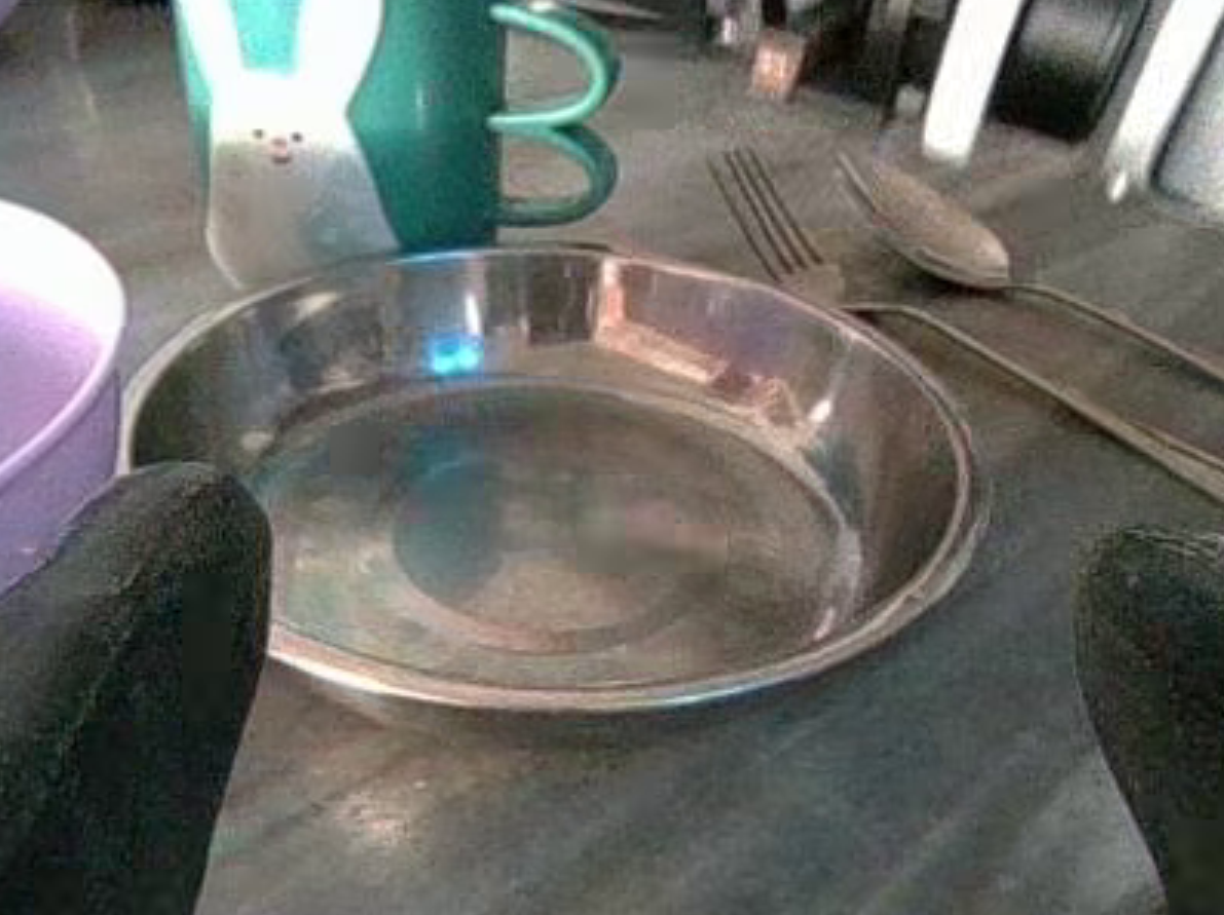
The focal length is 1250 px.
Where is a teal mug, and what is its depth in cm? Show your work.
Location: (340, 35)
Edges: (189, 103), (607, 39)
Size in the image = √((607 - 189)² + (103 - 39)²) = 423 px
Real size ≈ 9.8 cm
Distance from the camera = focal length · real size / size in the image = 1250 · 9.8 / 423 = 29.0 cm
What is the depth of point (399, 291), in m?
0.272
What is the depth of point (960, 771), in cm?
19.8
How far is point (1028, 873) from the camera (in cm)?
18.3
